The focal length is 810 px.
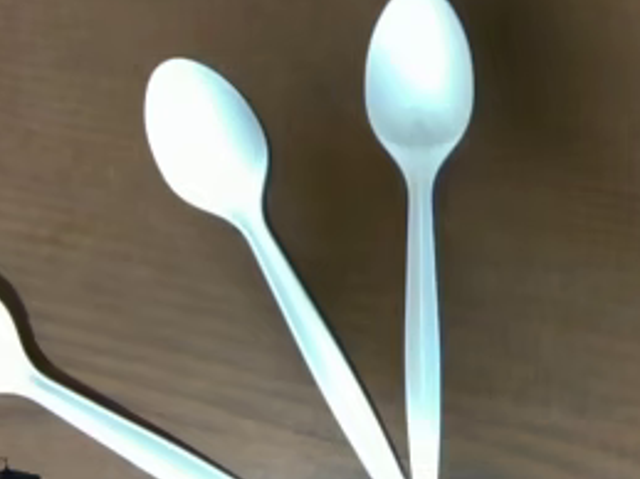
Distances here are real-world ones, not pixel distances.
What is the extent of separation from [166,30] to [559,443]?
19.8 centimetres

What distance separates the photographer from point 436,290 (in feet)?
0.883

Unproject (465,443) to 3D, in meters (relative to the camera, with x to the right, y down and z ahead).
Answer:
(0.048, 0.067, 0.260)

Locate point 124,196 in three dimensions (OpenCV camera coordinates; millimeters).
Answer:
(-66, -15, 286)

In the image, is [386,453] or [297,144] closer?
[386,453]

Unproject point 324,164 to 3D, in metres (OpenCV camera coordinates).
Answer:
(0.002, -0.026, 0.281)

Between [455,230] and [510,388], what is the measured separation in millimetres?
56

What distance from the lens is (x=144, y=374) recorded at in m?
0.274

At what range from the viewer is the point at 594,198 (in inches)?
10.63

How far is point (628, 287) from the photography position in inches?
10.37

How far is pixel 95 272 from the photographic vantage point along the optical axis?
0.282 m

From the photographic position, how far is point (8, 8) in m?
0.303

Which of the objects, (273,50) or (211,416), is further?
(273,50)

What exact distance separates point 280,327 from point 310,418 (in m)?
0.032

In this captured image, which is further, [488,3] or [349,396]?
[488,3]

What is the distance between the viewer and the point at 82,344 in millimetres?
278

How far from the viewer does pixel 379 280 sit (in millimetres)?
272

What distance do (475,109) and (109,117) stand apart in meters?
0.128

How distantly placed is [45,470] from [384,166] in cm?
14.9

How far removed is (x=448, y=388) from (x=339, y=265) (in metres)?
0.055

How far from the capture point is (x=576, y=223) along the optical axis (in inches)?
10.59
